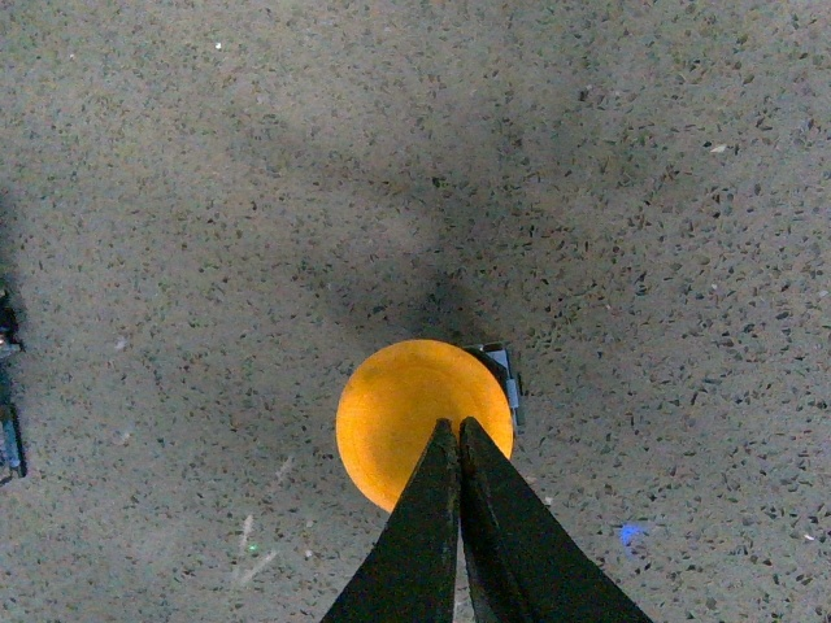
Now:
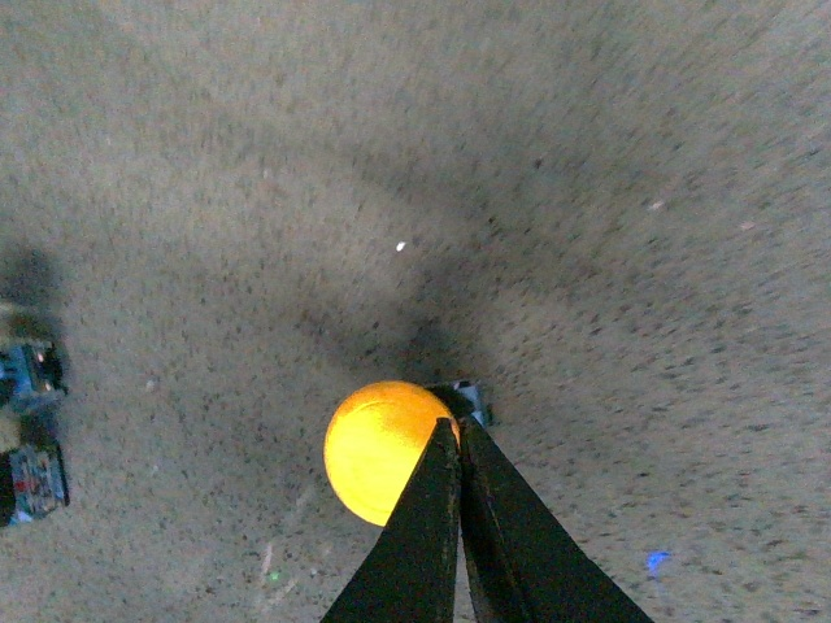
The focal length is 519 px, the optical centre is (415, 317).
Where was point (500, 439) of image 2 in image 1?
[527, 411]
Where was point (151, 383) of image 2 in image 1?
[122, 340]
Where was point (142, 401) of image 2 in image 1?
[111, 360]
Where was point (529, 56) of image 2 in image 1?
out of view
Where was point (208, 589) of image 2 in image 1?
[187, 571]
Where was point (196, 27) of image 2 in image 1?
out of view
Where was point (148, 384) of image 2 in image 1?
[119, 341]
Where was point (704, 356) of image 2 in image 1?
[765, 322]
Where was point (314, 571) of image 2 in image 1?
[309, 553]
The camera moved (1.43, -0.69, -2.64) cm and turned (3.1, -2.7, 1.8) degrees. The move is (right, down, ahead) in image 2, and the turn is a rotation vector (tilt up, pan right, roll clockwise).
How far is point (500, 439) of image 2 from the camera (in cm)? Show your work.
Same point in image 1: (527, 411)
Lens distortion: small
Without the rotation = (527, 411) rotated by (-3.1, 2.7, -1.8) degrees = (558, 438)
Disparity in x = 558 - 500 = 58 px
Pixels from centre = 558 - 415 = 143 px
Depth = (focal length * move right - pixels from centre * move ahead) / disparity = (519 * 1.43 - 143 * (-2.64)) / 58 = (742.17 - (-377.52)) / 58 = 1119.69 / 58 = 19.3 cm
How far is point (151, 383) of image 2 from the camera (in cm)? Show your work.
Same point in image 1: (122, 340)
Lens distortion: small
Without the rotation = (122, 340) rotated by (-3.1, 2.7, -1.8) degrees = (154, 376)
Disparity in y = 376 - 383 = -7 px, too small to triangulate
Estimated depth ≈ 24.6 cm
